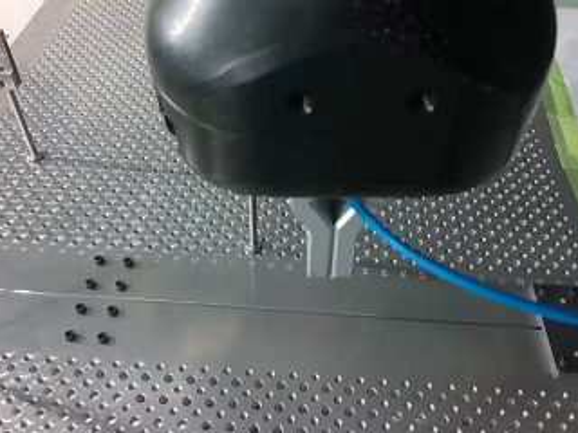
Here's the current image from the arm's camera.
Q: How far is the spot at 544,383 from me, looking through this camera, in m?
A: 0.492 m
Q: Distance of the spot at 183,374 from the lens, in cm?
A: 48.7 cm
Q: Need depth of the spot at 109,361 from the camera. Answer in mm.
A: 492 mm
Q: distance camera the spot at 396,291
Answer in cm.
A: 55.6 cm
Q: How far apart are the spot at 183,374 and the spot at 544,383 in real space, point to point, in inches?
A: 12.8 in
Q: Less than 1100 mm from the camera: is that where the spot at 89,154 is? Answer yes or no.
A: yes
